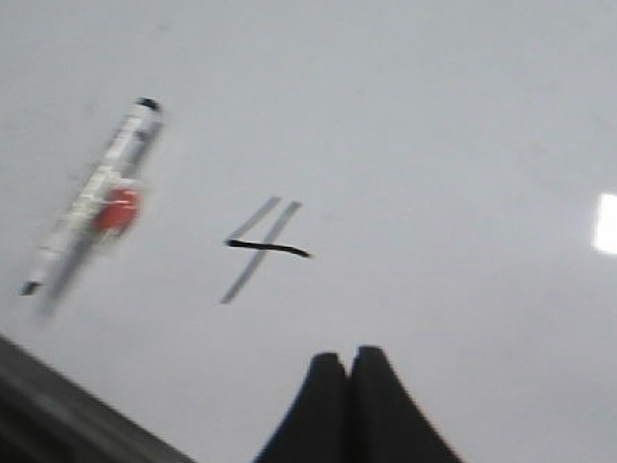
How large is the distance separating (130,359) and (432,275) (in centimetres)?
16.2

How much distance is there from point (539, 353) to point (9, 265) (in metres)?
0.314

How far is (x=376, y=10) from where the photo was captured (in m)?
0.401

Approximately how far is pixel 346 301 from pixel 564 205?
112mm

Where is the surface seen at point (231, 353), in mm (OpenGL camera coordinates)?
(-38, -60, -342)

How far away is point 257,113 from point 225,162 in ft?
0.115

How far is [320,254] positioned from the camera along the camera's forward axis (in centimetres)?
34.7

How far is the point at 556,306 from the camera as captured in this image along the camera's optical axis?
0.956 ft

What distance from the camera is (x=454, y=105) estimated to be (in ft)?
1.158

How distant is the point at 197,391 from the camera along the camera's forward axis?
34.0 cm

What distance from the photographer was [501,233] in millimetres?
315

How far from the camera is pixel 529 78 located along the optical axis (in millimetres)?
342

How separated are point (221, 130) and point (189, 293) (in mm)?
103

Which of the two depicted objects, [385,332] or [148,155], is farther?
[148,155]

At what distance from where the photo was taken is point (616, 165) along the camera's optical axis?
0.307m

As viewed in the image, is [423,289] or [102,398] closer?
[423,289]

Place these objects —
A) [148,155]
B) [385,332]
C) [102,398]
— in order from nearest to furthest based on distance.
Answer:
1. [385,332]
2. [102,398]
3. [148,155]

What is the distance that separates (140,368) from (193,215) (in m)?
0.088

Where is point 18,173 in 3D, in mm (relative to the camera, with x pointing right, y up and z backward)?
(-190, 38, -464)

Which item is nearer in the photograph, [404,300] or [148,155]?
[404,300]

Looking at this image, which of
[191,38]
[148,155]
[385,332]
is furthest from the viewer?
[191,38]

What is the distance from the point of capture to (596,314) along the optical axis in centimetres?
28.4

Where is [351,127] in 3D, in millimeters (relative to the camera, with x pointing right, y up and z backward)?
(23, 57, -373)
